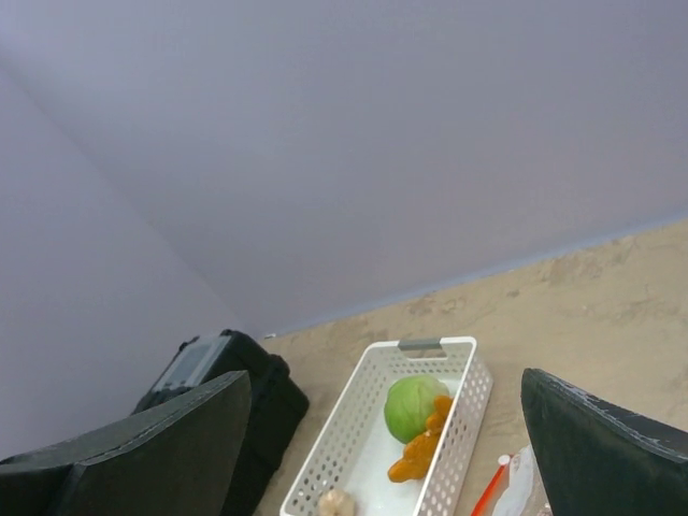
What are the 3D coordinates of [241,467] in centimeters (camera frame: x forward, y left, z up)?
(74.1, 15.9, -32.7)

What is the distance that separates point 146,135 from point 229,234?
254mm

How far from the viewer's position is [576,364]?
60.6 centimetres

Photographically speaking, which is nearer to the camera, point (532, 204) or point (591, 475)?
point (591, 475)

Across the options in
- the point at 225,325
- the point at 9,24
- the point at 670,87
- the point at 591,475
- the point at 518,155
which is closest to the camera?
the point at 591,475

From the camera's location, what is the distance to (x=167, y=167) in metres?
0.993

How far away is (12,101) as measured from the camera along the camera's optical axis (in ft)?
3.192

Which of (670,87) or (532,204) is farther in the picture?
(532,204)

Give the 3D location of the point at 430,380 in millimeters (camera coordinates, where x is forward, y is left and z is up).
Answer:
(647, -123, -172)

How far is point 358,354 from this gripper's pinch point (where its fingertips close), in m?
0.801

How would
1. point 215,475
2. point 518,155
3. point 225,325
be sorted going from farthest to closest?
point 225,325
point 518,155
point 215,475

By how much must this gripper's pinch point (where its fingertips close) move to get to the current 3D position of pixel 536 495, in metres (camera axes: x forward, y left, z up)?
(0.364, -0.209, -0.234)

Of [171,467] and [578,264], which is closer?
[171,467]

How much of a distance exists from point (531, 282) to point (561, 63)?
0.354 meters

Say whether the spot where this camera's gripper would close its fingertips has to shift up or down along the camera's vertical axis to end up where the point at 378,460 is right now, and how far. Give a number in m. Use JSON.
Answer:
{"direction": "down", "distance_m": 0.262}

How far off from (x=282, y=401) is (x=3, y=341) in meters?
0.484

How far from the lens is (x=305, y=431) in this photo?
33.09 inches

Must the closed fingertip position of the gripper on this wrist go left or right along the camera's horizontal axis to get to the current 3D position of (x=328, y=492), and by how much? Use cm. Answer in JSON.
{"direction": "left", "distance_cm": 3.2}

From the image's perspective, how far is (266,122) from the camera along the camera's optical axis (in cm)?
84.8

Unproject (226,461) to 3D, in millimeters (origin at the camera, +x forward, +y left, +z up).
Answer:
(124, 31, -53)

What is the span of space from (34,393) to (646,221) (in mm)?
1084

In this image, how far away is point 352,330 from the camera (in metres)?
1.009

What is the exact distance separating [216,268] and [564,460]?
1102 mm

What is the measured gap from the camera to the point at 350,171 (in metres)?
0.850

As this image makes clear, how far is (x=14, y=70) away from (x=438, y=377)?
99.5 cm

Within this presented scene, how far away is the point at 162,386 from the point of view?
818mm

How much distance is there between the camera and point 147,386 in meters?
1.012
